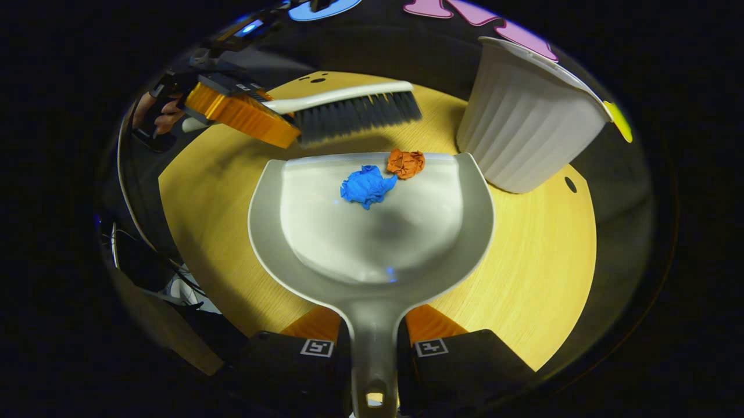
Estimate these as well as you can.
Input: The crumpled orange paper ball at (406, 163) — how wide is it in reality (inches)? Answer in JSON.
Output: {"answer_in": 1.5}
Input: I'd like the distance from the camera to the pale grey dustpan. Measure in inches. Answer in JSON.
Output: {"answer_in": 6.7}
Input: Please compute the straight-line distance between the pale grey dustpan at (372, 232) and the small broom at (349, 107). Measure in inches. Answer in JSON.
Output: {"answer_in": 5.5}
